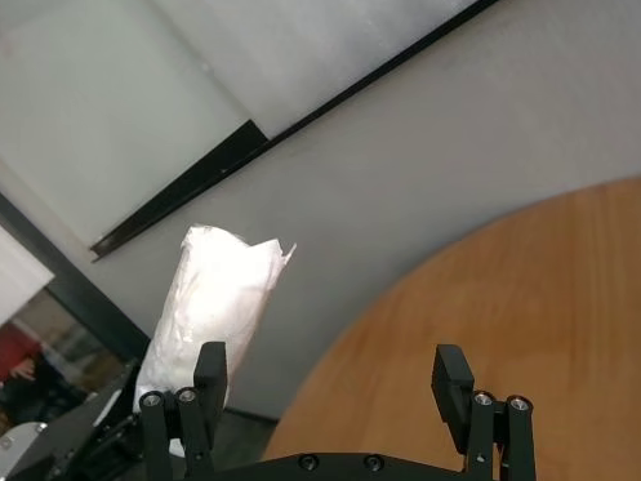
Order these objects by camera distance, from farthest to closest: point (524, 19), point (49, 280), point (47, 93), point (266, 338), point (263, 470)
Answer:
1. point (49, 280)
2. point (266, 338)
3. point (47, 93)
4. point (524, 19)
5. point (263, 470)

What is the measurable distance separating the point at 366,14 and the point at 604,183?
12.68 inches

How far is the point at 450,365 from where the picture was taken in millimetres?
156

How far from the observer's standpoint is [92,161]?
4.363 feet

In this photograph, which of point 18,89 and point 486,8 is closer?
point 486,8

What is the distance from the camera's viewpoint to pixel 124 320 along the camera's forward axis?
2.314 m

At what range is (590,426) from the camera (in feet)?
1.204

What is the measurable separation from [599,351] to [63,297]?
223.0 cm

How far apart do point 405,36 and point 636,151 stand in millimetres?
267

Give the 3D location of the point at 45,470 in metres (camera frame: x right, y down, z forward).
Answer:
(-0.163, 0.136, 0.295)

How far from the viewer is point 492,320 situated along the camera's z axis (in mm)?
525

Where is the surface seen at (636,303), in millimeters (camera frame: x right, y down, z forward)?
(254, 51, 421)

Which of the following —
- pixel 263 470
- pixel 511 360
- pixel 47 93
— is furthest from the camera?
pixel 47 93

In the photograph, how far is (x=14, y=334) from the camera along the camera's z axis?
262.0 cm

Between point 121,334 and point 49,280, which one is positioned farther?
point 121,334

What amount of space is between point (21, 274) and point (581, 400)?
7.331 ft

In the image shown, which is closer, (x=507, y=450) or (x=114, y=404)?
(x=507, y=450)

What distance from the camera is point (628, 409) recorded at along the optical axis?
358 millimetres

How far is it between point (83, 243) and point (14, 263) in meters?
0.419

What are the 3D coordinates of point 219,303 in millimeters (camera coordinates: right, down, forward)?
(-46, 29, 234)

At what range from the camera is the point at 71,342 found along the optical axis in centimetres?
272.3

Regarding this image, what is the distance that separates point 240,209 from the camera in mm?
1053

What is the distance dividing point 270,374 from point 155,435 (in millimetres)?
1653
